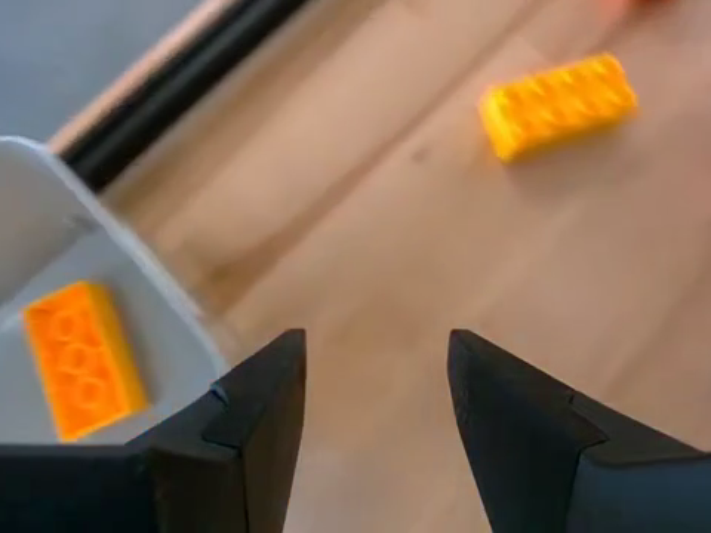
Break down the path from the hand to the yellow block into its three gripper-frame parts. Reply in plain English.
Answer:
That's 0.09 m to the right, 0.05 m up and 0.15 m forward.
